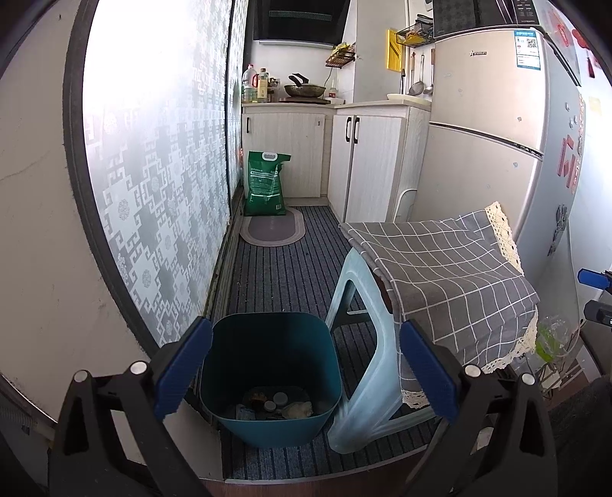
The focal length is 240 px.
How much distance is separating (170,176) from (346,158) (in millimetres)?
968

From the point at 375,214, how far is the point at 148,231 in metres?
0.786

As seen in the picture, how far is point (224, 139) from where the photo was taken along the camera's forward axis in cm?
90.7

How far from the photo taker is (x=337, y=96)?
158.8cm

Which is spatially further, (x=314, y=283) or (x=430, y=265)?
(x=314, y=283)

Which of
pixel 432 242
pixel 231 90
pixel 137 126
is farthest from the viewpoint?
pixel 231 90

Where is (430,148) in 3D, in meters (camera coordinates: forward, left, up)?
(0.588, -0.386, 0.318)

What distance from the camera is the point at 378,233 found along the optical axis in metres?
0.369

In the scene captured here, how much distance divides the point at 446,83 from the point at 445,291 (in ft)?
1.977

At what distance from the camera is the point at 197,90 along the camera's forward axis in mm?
477

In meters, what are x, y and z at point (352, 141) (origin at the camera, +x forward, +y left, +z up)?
(1.034, -0.238, 0.542)

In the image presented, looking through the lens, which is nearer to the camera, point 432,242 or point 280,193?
point 432,242

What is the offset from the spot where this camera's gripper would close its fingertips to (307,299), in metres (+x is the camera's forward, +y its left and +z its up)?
(0.750, -0.015, -0.142)

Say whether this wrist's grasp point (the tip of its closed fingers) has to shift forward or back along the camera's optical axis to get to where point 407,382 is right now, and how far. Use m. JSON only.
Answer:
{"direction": "forward", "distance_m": 0.107}

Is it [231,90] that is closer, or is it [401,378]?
[401,378]

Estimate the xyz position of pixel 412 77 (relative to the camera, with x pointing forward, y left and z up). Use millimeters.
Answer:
(1115, -727, 1179)

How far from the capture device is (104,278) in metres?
0.177

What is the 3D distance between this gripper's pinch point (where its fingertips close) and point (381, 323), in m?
0.220

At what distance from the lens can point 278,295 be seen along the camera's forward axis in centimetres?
89.6

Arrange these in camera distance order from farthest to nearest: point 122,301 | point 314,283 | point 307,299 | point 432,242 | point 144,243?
point 314,283, point 307,299, point 432,242, point 144,243, point 122,301

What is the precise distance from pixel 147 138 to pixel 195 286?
1.272 feet

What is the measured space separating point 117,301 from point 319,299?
2.453 feet

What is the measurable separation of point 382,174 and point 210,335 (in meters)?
0.836

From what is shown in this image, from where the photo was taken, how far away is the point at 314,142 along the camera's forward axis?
1416 mm

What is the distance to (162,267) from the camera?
1.219 ft

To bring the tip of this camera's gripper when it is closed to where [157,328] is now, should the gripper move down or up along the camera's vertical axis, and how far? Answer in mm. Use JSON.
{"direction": "down", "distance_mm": 91}

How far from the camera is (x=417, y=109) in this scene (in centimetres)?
58.2
